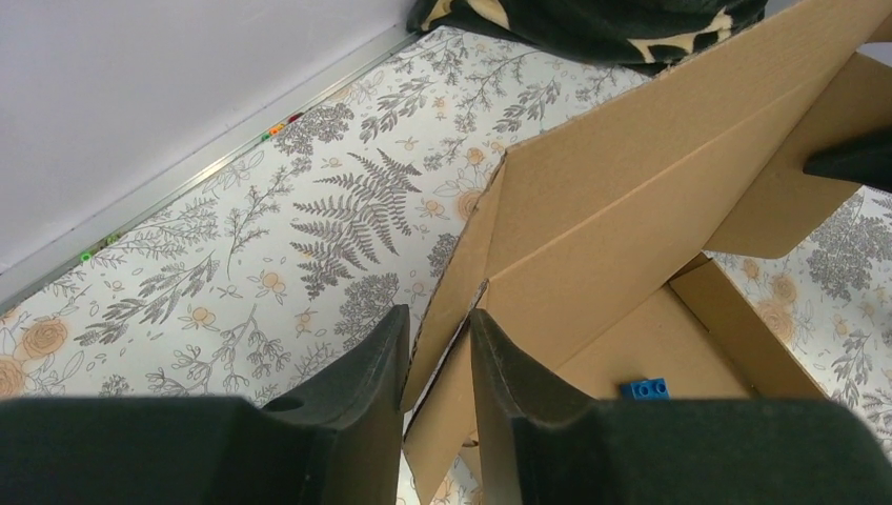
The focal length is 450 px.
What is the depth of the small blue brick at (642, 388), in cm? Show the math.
True size ≈ 3.9 cm
Edges: (620, 388), (667, 388)
Apparent size = 667 − 620 = 47 px
Depth = focal length × true size / apparent size = 450 × 3.9 / 47 = 37.3 cm
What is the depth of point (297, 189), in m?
0.40
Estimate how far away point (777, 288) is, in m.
0.46
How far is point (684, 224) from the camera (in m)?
0.27
